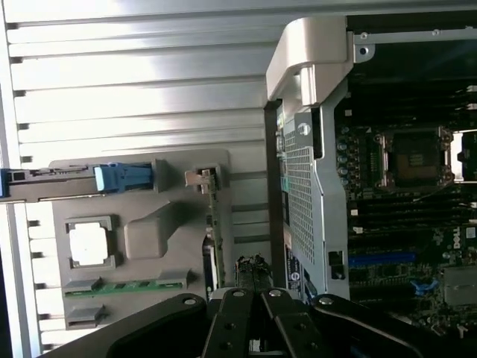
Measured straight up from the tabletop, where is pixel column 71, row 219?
About 0.017 meters.
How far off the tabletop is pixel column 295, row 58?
About 0.153 meters.
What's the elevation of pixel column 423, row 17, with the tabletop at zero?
About 0.155 meters.
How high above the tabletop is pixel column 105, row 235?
About 0.018 meters.
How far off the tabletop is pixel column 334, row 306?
About 0.259 meters.
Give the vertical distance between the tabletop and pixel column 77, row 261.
About 0.017 meters.
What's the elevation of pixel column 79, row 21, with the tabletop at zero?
About 0.000 meters.
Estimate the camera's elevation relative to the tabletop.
About 0.356 meters.
